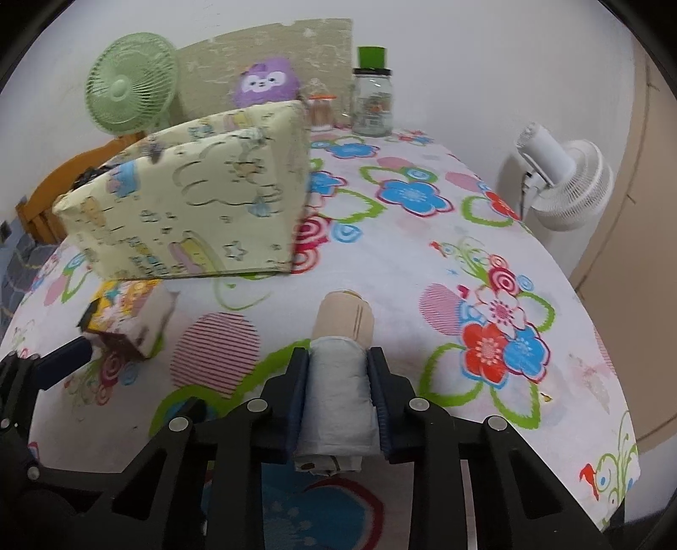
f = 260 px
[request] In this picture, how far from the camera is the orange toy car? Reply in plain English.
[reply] I can't answer that: there isn't an orange toy car in the photo.
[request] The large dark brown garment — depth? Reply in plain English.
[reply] I can't see the large dark brown garment here.
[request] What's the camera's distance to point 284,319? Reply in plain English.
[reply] 0.151 metres from the camera.
